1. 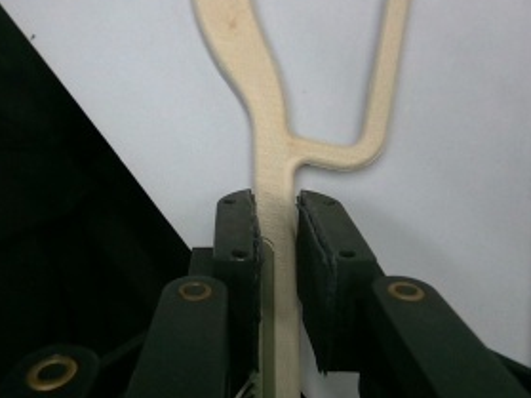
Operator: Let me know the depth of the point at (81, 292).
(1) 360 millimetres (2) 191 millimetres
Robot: (2)
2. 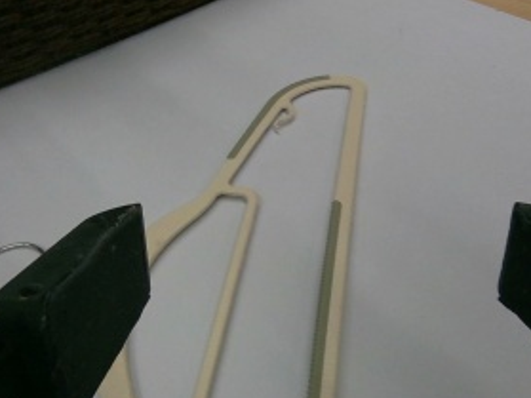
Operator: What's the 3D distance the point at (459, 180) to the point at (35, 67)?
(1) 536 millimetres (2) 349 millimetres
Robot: (2)
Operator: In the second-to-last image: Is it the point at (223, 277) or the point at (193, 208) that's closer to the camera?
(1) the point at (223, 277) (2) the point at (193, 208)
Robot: (1)
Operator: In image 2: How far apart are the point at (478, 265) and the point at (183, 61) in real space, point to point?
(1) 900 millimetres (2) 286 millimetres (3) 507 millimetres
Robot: (2)
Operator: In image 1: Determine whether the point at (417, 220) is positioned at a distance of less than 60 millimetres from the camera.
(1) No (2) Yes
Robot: (1)
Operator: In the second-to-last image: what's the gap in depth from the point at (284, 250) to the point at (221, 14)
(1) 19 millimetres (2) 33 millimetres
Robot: (2)
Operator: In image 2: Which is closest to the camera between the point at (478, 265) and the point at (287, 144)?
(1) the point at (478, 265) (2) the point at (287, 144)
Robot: (1)
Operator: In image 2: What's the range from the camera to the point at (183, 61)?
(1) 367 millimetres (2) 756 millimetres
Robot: (1)
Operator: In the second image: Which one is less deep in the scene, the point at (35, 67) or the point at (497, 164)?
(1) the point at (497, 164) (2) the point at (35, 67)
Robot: (1)
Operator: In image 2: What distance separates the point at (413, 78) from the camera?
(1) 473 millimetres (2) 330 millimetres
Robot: (2)
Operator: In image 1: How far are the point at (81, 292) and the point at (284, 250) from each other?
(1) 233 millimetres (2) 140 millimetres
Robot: (2)
